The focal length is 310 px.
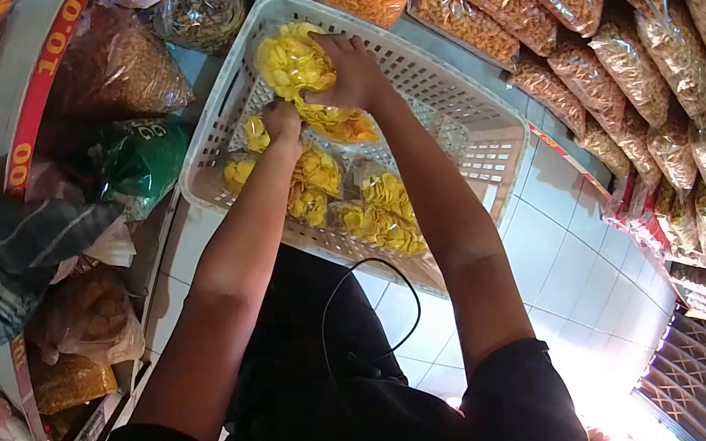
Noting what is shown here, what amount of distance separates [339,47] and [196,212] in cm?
53.1

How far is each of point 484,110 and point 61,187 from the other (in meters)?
0.78

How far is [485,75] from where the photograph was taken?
575 mm

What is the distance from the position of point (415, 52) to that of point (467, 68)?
0.14 meters

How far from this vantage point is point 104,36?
10.54 inches

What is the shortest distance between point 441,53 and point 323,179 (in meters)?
0.36

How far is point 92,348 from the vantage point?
0.43m

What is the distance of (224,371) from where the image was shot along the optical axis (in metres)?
0.25

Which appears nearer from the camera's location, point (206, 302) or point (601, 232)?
point (206, 302)

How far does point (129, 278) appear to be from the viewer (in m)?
0.53

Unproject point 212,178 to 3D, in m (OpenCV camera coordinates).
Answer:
(-0.279, -0.082, 0.575)

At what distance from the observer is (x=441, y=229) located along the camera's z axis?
0.35 meters

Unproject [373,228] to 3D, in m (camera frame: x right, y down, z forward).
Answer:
(0.043, 0.017, 0.658)

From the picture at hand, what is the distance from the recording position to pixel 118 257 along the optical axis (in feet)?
1.17

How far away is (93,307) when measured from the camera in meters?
0.45

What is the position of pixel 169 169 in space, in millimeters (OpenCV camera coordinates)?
(-288, -79, 429)

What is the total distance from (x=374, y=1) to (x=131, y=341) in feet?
2.65

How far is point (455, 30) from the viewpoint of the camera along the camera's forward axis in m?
0.47

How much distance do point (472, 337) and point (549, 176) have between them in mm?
822
